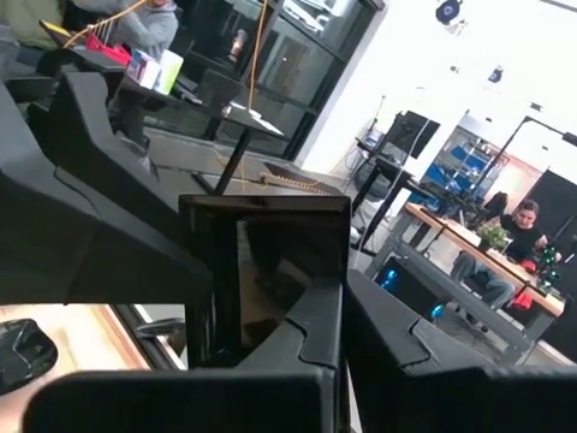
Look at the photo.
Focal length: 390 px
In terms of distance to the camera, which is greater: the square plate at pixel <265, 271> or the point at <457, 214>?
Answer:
The point at <457, 214>
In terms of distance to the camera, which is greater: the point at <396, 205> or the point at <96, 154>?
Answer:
The point at <396, 205>
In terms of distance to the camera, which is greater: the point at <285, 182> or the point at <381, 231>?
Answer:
The point at <285, 182>
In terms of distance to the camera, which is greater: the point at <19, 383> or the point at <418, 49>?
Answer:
The point at <418, 49>
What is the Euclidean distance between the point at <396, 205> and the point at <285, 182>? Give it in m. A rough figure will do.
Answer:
1.5 meters
